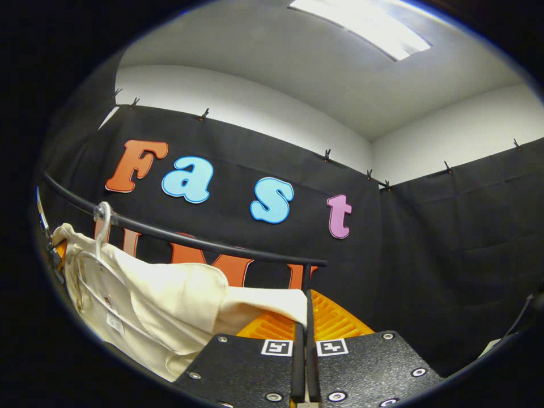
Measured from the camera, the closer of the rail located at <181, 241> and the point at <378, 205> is the rail located at <181, 241>.
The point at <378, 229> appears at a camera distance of 106.2 cm.
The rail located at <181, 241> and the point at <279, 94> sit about 245.9 cm from each other.
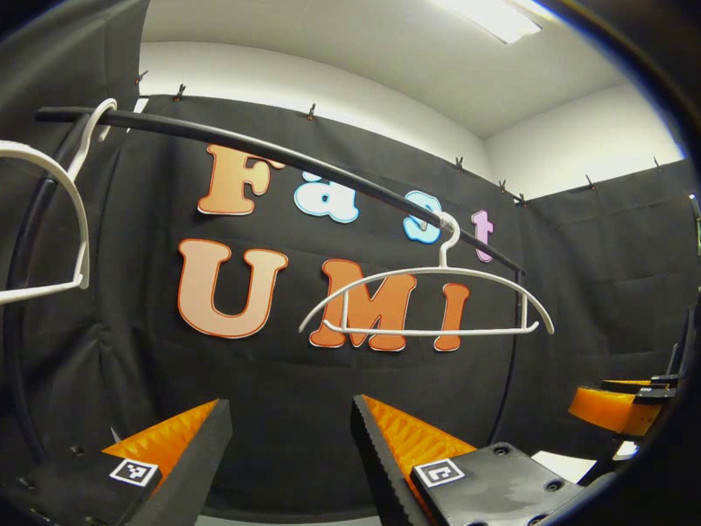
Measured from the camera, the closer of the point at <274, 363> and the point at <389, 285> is the point at <274, 363>.
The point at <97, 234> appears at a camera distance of 56.0 cm.
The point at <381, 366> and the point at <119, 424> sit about 90.1 cm from each other.
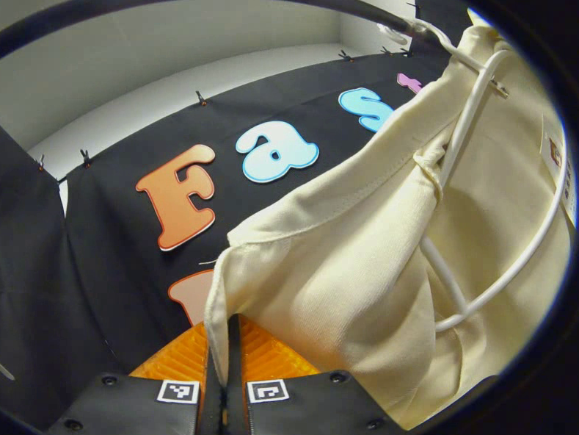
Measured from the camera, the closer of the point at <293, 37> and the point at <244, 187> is the point at <244, 187>.
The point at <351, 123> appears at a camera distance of 71.0 cm.
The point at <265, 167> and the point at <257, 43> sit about 194.0 cm from each other.
